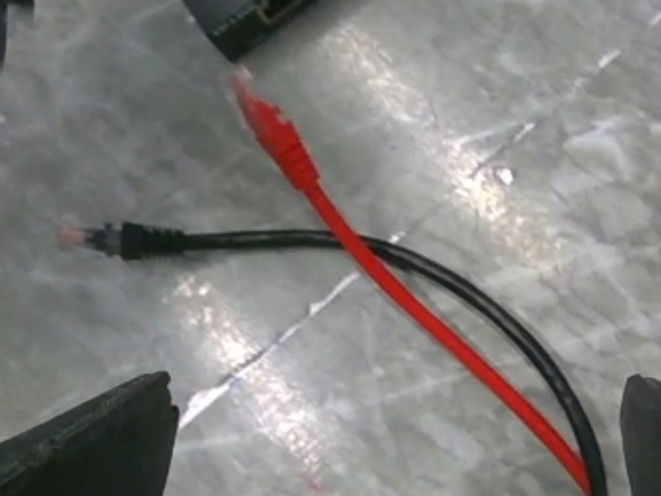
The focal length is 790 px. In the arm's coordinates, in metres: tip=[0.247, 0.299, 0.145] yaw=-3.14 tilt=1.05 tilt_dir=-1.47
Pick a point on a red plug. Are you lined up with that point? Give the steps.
Red plug: pixel (274, 131)
Where the gripper would land if lowered vertically: (472, 412)
Offset right in the image ≈ -0.065 m
Offset up in the image ≈ 0.095 m
Image right, in the arm's axes = (cos(yaw), sin(yaw)) = (cos(-3.14), sin(-3.14)) = (-1.000, -0.002)
Image up, in the arm's axes = (-sin(yaw), cos(yaw)) = (0.002, -1.000)
Move = offset right × image right + offset up × image up = -0.065 × (-1.000, -0.002) + 0.095 × (0.002, -1.000) = (0.065, -0.095) m
Goal = tip + move = (0.247, 0.299) + (0.065, -0.095) = (0.312, 0.204) m
Length of the move = √(0.065² + (-0.095)²) = 0.115 m
Lined up (within 0.02 m)? 0.115 ≥ 0.02, so no
